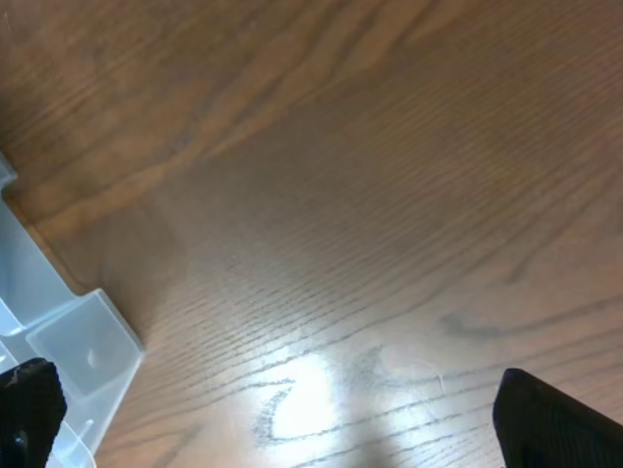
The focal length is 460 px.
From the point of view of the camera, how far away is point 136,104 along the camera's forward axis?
0.307 m

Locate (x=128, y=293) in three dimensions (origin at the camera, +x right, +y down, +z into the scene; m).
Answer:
(-0.140, 0.045, 0.335)

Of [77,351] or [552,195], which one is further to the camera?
[552,195]

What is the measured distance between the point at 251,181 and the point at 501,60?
181mm

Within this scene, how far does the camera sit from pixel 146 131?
311 millimetres

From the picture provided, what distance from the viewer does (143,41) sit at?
0.981 feet

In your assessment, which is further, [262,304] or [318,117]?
[262,304]

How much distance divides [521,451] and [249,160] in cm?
25.9

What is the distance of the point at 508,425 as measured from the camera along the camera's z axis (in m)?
0.092

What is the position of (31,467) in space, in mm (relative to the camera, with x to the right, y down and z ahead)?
(-55, 46, 83)

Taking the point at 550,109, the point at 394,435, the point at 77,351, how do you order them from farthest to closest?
the point at 394,435
the point at 550,109
the point at 77,351

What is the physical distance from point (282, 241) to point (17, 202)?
201 millimetres

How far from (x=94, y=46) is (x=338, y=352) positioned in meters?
0.278

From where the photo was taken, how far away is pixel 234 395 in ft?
1.149

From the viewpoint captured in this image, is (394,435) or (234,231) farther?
(394,435)

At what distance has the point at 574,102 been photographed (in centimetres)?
30.7

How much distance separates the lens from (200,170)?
1.038ft

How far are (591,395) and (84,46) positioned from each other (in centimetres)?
43.8

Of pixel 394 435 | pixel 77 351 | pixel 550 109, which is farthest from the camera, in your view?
pixel 394 435

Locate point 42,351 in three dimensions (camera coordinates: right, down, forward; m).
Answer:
(-0.160, 0.070, 0.255)

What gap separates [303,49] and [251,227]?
4.93 inches

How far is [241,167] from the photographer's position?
316mm

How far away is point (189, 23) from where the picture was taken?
0.974 feet
